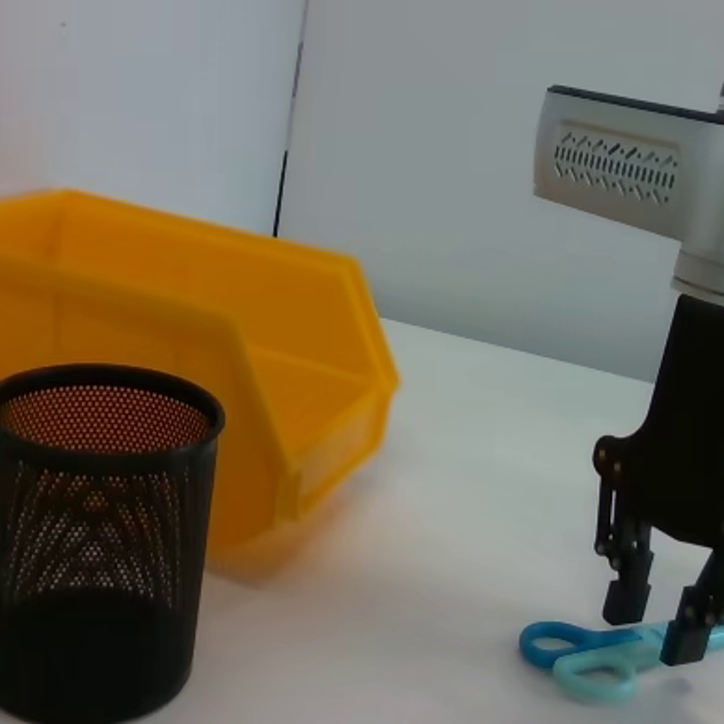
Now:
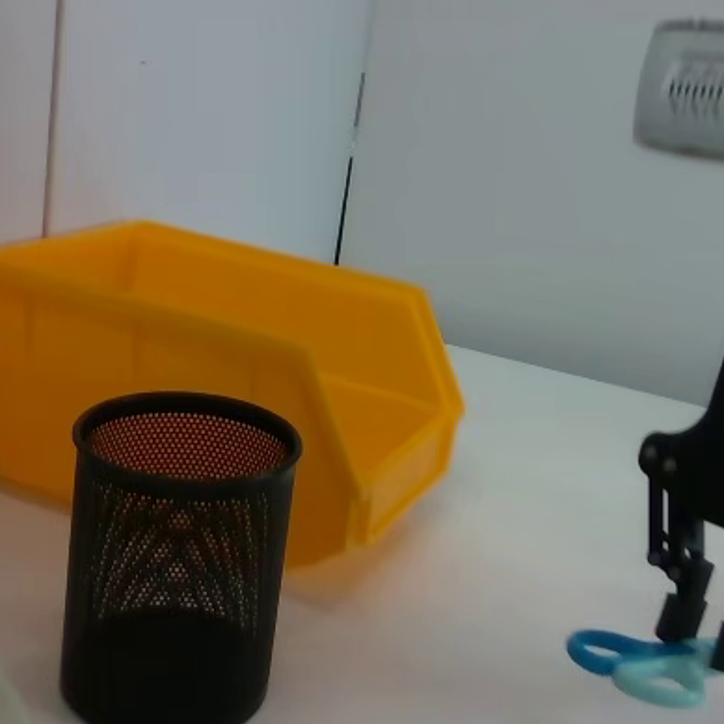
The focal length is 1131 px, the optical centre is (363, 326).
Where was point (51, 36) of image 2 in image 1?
out of view
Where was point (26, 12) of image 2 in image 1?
out of view
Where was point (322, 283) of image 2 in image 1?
[255, 254]
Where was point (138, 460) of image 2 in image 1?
[55, 435]
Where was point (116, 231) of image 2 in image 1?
[39, 200]
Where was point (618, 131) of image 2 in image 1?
hidden
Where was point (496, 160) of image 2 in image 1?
[436, 132]
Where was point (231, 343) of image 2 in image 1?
[155, 314]
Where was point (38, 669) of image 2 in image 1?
out of view
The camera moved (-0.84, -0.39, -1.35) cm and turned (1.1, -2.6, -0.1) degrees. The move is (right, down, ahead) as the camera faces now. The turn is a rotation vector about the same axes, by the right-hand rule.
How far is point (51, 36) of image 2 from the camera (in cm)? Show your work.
Same point in image 1: out of view, so can't triangulate
Estimated depth ≈ 56.4 cm
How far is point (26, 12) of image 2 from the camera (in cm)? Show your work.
Same point in image 1: out of view, so can't triangulate
Estimated depth ≈ 54.3 cm
